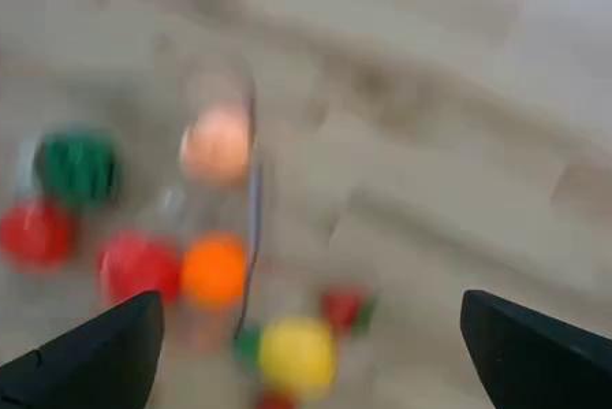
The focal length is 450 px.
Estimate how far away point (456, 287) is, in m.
0.32
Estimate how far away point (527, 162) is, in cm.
31.8
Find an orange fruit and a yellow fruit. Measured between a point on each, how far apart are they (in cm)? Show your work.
Orange fruit: pixel (213, 261), depth ≈ 31.5 cm
Yellow fruit: pixel (295, 353), depth ≈ 29.7 cm
Gap across the image ≈ 8.3 cm
Depth gap = 31.5 − 29.7 = 1.8 cm
Total distance = √(gap across the image² + depth gap²) = √(8.3² + 1.8²) = 8.5 cm
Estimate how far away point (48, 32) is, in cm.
39.5
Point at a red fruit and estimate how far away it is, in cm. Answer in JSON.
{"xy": [275, 406], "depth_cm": 32.4}
